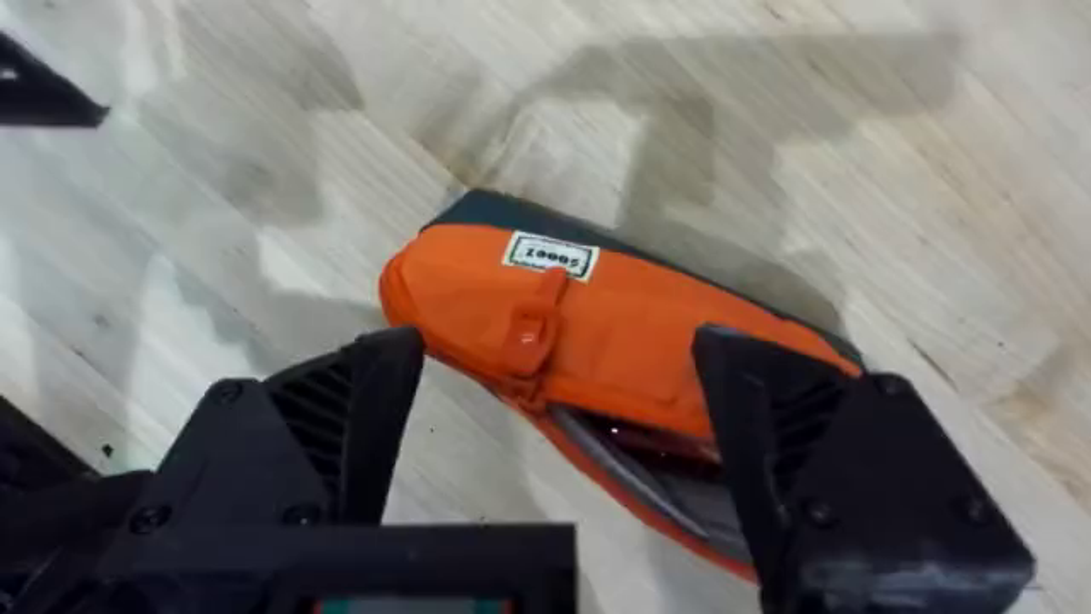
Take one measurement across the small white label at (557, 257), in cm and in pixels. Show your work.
Physical size: about 3.6 cm
Endpoints: (509, 247), (594, 265)
Size in the image = sqrt((594 - 509)^2 + (265 - 247)^2) = 87 px
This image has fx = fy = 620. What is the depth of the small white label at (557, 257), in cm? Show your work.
Distance = focal length * physical size / size in the image = 620 * 3.6 / 87 = 25.7 cm
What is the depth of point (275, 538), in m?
0.101
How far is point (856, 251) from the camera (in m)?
0.282
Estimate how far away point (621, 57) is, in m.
0.274
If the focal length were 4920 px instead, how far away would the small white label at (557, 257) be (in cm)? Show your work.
Distance = focal length * physical size / size in the image = 4920 * 3.6 / 87 = 203.6 cm
